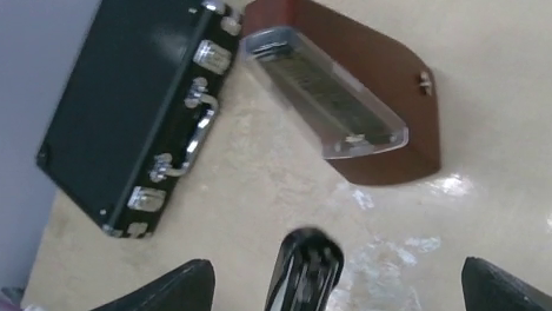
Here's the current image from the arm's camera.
how much left or right till im lined up with the metronome at (352, 81)
Measure in cm. Return JSON. Use signs: + is right. Answer: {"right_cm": 1}
How far away from the viewer does the metronome at (352, 81) sit (cm)? Return JSON. Answer: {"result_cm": 30}
